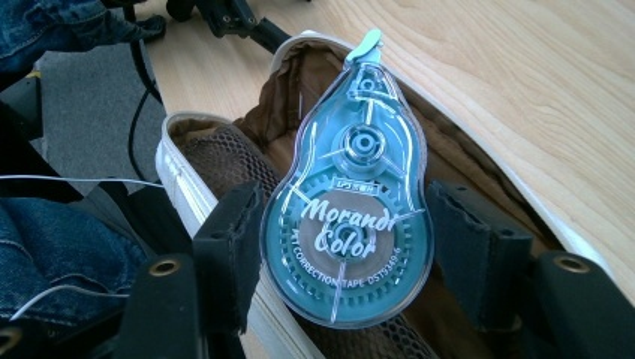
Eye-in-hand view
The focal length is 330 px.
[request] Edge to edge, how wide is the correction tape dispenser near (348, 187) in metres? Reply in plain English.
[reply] Roughly 0.038 metres.
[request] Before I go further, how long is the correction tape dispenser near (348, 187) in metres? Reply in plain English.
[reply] About 0.064 metres.
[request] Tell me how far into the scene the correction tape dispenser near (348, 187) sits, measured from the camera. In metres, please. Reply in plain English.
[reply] The camera is 0.084 metres from the correction tape dispenser near (348, 187).
